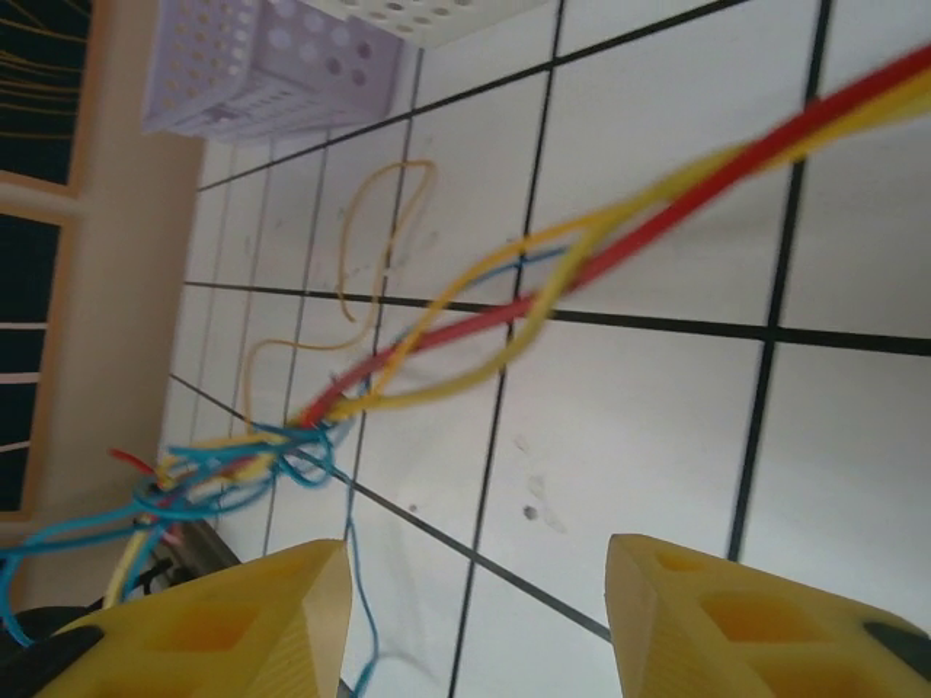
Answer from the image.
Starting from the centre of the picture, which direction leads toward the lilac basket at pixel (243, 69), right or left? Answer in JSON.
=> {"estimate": "left"}
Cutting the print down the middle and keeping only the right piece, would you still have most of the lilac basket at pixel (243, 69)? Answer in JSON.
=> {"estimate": "no"}
